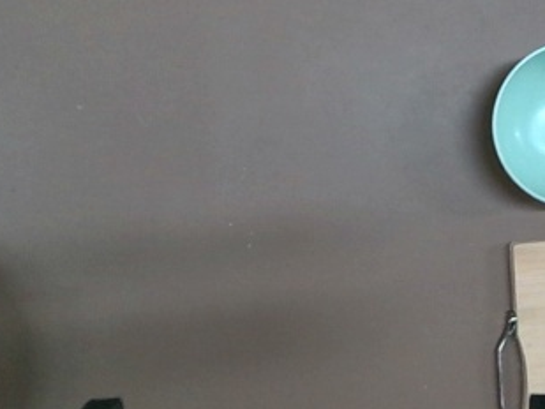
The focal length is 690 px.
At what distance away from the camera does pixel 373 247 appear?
588 mm

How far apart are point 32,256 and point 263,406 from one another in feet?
0.775

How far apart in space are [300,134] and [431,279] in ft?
0.553

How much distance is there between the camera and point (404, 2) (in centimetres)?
56.8

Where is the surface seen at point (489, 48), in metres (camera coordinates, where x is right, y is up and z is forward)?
(0.187, 0.135, 0.563)

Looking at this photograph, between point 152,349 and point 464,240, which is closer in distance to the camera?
point 464,240

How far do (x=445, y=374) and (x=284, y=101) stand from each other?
27.5cm

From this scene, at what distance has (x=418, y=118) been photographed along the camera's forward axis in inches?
22.64

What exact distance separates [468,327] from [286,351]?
15.9 cm

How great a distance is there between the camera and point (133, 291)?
2.016 ft

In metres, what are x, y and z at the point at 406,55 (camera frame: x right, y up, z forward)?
(0.115, 0.128, 0.572)

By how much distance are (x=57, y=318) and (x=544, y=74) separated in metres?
0.462

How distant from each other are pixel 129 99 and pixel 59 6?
0.327 feet

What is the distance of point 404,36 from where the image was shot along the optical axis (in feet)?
1.873

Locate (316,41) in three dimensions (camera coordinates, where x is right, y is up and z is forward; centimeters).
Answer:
(3.8, 14.0, 58.0)

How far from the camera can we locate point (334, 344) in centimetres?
59.8

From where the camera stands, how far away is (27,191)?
2.027ft

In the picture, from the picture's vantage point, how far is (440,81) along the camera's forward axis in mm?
571

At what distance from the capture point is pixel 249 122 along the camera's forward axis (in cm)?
59.2
